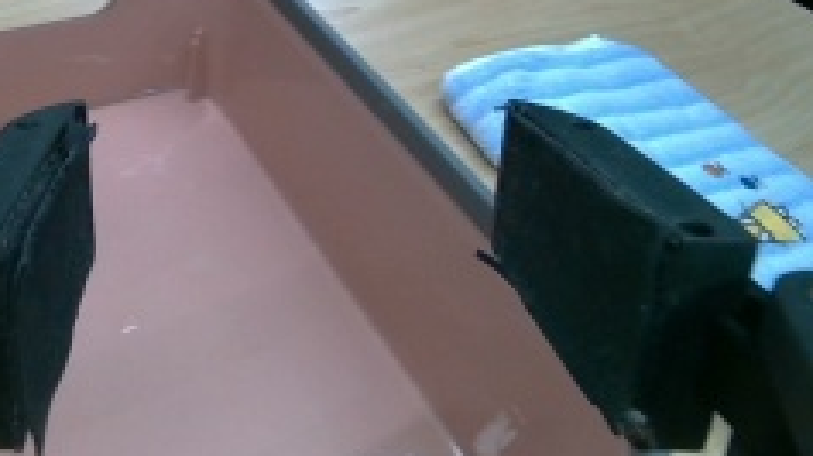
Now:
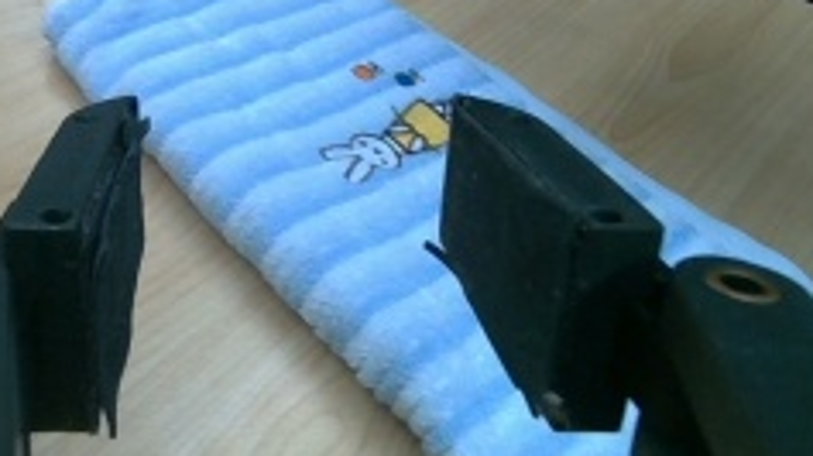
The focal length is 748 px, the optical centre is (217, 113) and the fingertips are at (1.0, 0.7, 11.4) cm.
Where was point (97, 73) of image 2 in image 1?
[494, 131]
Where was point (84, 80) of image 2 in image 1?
[479, 134]
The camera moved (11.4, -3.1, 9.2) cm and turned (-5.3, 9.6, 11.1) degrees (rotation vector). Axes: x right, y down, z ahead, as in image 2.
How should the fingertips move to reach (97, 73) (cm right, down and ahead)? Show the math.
Match in image 1: (494, 131)
Lens distortion: small
With the camera's turn undone = (494, 131) rotated by (5.3, -9.6, -11.1) degrees = (352, 23)
Disparity in x = 352 - 97 = 255 px
Pixels from centre = 352 - 217 = 135 px
Depth = (focal length × move right - pixels from centre × move ahead) / disparity = (748 × 11.4 - 135 × 9.2) / 255 = (8527.2 - 1242) / 255 = 7285.2 / 255 = 28.6 cm
Right of the camera = (x - centre x) × depth / focal length = (97 - 217) × 28.6 / 748 = -4.6 cm
Down from the camera = (y - centre y) × depth / focal length = (73 - 113) × 28.6 / 748 = -1.5 cm
From the fingertips = (right, down, depth) - fingertips = (-4.6, -1.5, 28.6) - (1.0, 0.7, 11.4) = (-5.6, -2.2, 17.2) cm
Between the fingers? no
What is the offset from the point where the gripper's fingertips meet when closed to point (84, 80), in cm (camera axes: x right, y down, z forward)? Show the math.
Match in image 1: (479, 134)
Lens distortion: small
With the camera's turn undone = (479, 134) rotated by (5.3, -9.6, -11.1) degrees = (339, 28)
Disparity in x = 339 - 84 = 255 px
Pixels from centre = 339 - 217 = 122 px
Depth = (focal length × move right - pixels from centre × move ahead) / disparity = (748 × 11.4 - 122 × 9.2) / 255 = (8527.2 - 1122.4) / 255 = 7404.8 / 255 = 29.0 cm
Right of the camera = (x - centre x) × depth / focal length = (84 - 217) × 29.0 / 748 = -5.2 cm
Down from the camera = (y - centre y) × depth / focal length = (80 - 113) × 29.0 / 748 = -1.3 cm
From the fingertips = (right, down, depth) - fingertips = (-5.2, -1.3, 29.0) - (1.0, 0.7, 11.4) = (-6.2, -2.0, 17.6) cm
Between the fingers? no
